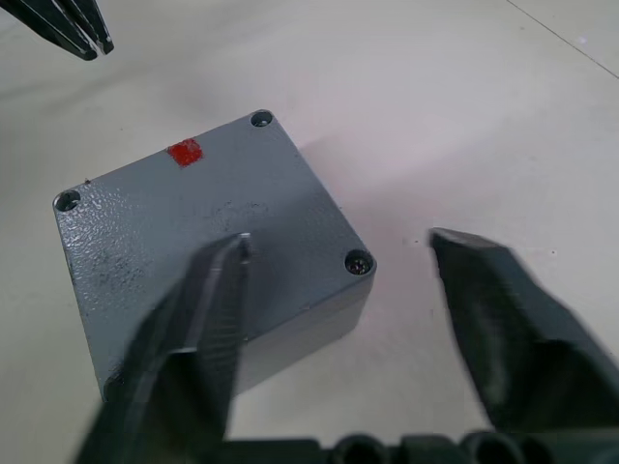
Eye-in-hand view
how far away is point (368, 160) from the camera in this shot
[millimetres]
I'd say 189 mm.
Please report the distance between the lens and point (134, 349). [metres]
I'd estimate 0.068 m.
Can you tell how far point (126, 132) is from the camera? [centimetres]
20.5 cm or so.
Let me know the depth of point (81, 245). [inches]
It's 4.4 in away.
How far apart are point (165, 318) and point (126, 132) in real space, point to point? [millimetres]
Just about 166 mm.
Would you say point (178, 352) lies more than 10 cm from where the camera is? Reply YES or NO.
NO
